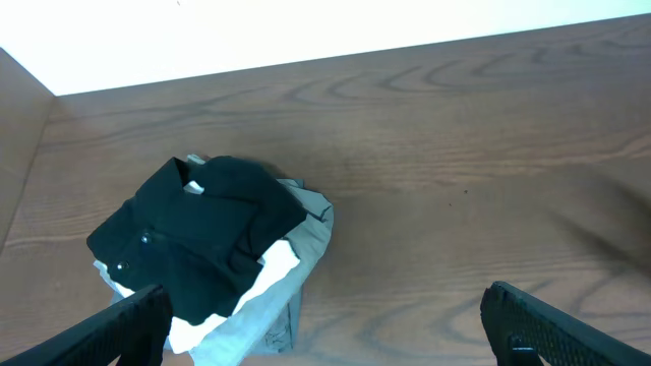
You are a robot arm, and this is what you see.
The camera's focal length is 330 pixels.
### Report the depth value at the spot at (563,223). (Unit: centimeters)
53.0

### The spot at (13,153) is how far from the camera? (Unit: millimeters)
612

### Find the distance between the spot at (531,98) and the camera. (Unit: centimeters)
65.0

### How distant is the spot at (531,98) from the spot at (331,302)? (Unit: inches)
21.7

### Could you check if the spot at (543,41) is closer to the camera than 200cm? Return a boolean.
True

